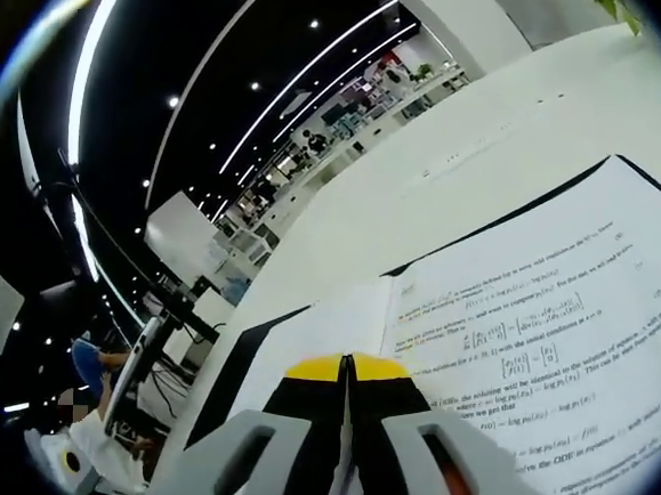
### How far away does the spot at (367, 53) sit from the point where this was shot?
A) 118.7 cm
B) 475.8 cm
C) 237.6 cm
B) 475.8 cm

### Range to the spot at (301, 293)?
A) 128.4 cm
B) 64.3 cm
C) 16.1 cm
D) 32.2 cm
D) 32.2 cm

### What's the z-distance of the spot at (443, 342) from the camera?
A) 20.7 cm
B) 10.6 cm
B) 10.6 cm

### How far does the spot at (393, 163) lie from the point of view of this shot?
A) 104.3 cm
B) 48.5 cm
B) 48.5 cm

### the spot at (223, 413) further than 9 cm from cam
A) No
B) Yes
B) Yes

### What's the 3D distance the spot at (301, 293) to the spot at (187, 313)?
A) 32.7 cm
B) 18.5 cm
A) 32.7 cm

